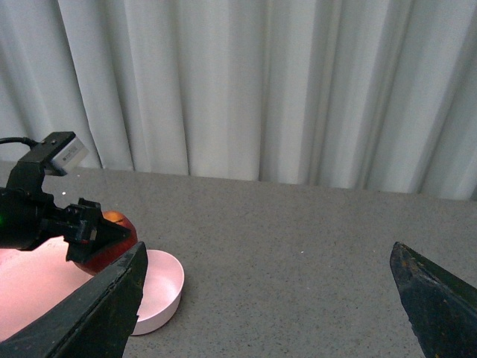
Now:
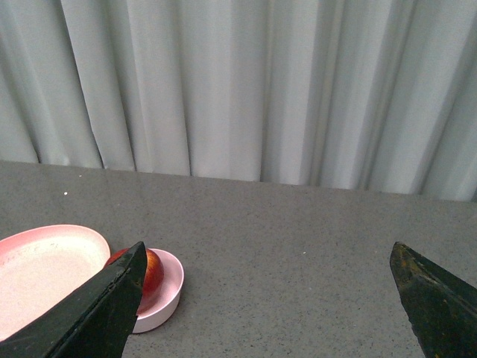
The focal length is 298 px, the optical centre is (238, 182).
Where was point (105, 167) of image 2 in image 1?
[103, 167]
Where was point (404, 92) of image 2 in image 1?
[402, 90]
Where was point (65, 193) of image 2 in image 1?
[64, 193]
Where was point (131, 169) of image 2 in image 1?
[129, 169]
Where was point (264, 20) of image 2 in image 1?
[262, 19]
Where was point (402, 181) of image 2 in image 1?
[401, 180]
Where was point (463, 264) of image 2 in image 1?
[462, 263]
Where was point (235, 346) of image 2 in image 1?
[232, 346]
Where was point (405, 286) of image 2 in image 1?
on the gripper
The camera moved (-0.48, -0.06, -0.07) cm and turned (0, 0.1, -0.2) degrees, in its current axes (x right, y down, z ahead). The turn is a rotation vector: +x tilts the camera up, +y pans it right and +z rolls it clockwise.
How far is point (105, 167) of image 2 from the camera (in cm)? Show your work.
Match in image 1: (103, 167)
Lens distortion: small
With the camera's turn undone = (103, 167) rotated by (0, -0.1, 0.2) degrees = (102, 167)
Parallax in x = 102 - 105 = -3 px, too small to triangulate
Estimated depth ≈ 76.2 cm
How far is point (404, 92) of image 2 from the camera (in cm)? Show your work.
Match in image 1: (402, 90)
Lens distortion: small
With the camera's turn undone = (402, 90) rotated by (0, -0.1, 0.2) degrees = (402, 91)
Parallax in x = 402 - 404 = -2 px, too small to triangulate
Estimated depth ≈ 61.4 cm
